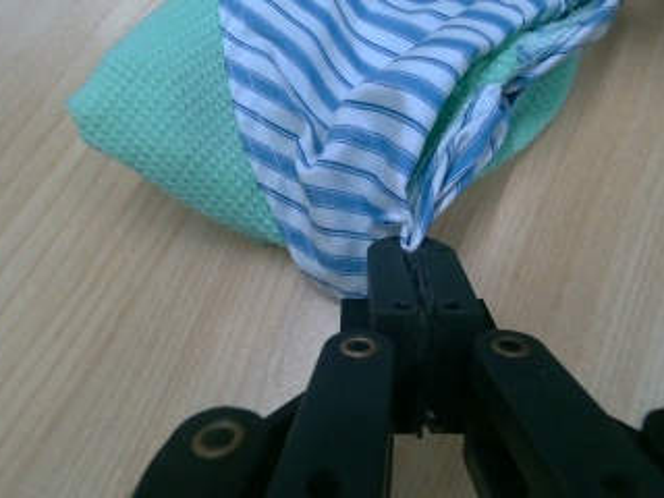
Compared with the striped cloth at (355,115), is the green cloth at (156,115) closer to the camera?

nope

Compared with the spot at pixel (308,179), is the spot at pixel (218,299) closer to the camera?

nope

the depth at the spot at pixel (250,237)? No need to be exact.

13 centimeters

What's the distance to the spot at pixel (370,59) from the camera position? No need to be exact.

12 centimeters

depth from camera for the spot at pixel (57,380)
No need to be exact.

13 centimeters

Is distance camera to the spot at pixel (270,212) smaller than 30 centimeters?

yep

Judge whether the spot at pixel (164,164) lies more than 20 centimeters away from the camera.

nope

